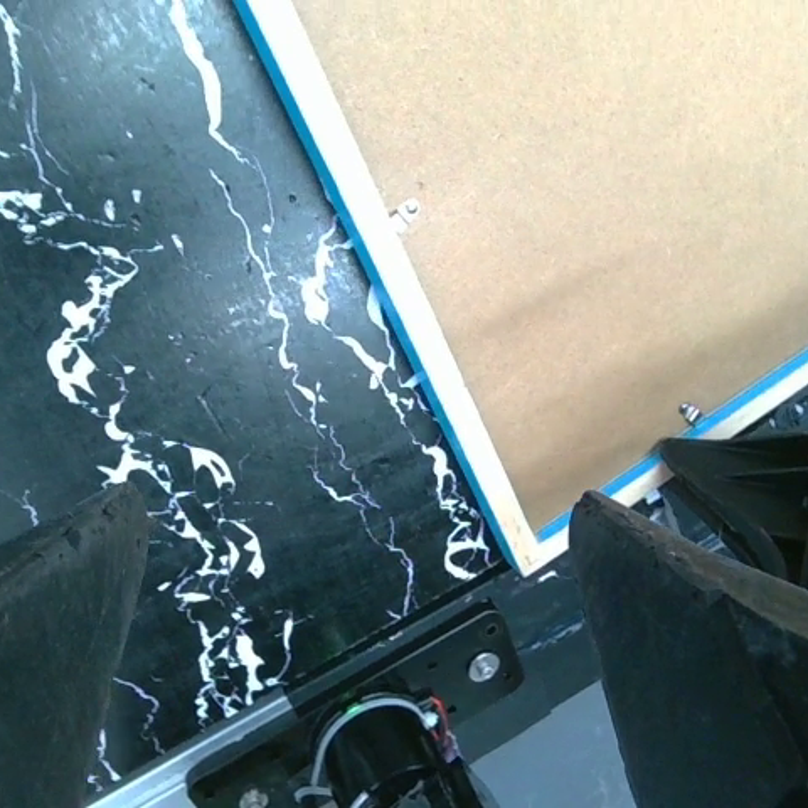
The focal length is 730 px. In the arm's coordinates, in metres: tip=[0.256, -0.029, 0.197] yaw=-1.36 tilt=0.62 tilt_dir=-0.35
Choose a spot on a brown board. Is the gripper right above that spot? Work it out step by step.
Brown board: at (685, 167)
Going straight down, the gripper lands at: (208, 311)
Gap right in the image ≈ 0.232 m
Gap up in the image ≈ 0.056 m
Image right, in the arm's axes = (cos(yaw), sin(yaw)) = (cos(-1.36), sin(-1.36)) = (0.209, -0.978)
Image up, in the arm's axes = (-sin(yaw), cos(yaw)) = (0.978, 0.209)
Move = gap right · image right + gap up · image up = 0.232 · (0.209, -0.978) + 0.056 · (0.978, 0.209) = (0.103, -0.215) m
New position = tip + move = (0.256, -0.029) + (0.103, -0.215) = (0.359, -0.244) m
Length of the move = √(0.103² + (-0.215)²) = 0.238 m
Lined up (within 0.02 m)? 0.238 ≥ 0.02, so no
